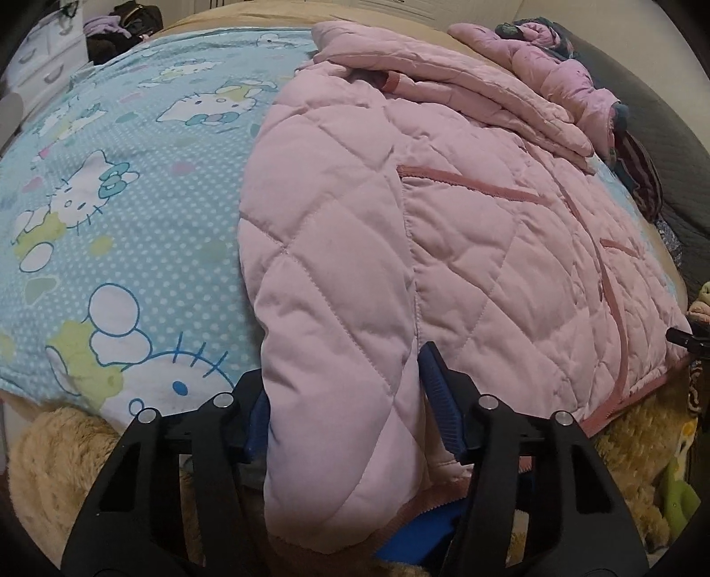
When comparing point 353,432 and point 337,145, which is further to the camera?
point 337,145

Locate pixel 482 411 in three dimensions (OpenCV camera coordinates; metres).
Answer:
(0.038, 0.038, 0.068)

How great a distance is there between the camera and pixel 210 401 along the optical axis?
0.235 feet

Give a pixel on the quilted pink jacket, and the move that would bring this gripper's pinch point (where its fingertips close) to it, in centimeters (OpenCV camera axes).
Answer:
(444, 231), offset (4.6, -6.1, 0.1)

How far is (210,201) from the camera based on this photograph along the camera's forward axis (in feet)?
0.456

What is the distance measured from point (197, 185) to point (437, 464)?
0.644ft

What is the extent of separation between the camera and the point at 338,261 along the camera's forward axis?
0.325 ft

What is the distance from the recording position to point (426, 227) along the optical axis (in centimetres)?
13.2

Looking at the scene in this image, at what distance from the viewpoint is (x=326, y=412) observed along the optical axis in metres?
0.077

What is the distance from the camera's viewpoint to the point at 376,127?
158 millimetres

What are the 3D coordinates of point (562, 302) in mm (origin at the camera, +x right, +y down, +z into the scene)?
(128, 12, 133)

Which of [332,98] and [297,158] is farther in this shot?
[332,98]

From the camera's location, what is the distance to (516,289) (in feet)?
0.414

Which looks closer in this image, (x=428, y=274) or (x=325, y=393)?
(x=325, y=393)

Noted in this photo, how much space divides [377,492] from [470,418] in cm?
3.9

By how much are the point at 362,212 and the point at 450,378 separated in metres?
0.074

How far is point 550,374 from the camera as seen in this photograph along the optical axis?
0.375 feet

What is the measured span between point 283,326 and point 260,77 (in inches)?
12.09
